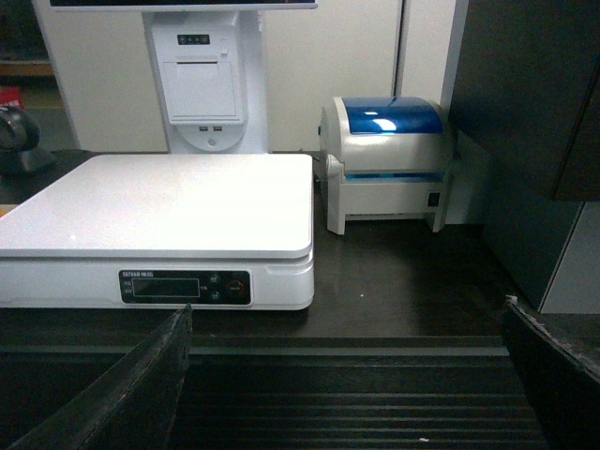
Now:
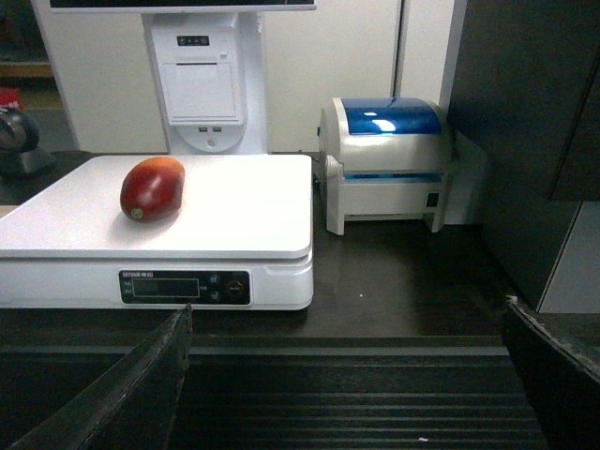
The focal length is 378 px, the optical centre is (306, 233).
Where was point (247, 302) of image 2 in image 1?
[247, 302]
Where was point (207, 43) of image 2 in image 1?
[208, 42]
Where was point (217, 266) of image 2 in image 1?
[218, 266]
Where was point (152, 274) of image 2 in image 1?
[152, 273]
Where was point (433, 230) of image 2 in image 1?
[434, 229]
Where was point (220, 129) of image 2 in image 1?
[221, 128]
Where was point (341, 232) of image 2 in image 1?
[342, 232]
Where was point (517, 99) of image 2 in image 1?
[520, 99]
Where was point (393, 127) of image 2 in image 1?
[394, 127]
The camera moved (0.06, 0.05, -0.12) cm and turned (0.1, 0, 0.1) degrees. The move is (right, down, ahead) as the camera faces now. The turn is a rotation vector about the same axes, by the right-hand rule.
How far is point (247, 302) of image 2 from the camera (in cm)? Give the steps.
Same point in image 1: (247, 302)
Lens distortion: small
Without the rotation = (247, 302) rotated by (-0.1, 0, -0.1) degrees = (247, 303)
Shift in y = 303 − 302 = 1 px, too small to triangulate
Depth by eye ≈ 37.6 cm
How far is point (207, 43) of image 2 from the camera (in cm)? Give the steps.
Same point in image 1: (208, 42)
Lens distortion: small
Without the rotation = (208, 42) rotated by (-0.1, 0, -0.1) degrees = (208, 43)
Shift in x = 208 − 207 = 1 px, too small to triangulate
Depth by eye ≈ 55.5 cm
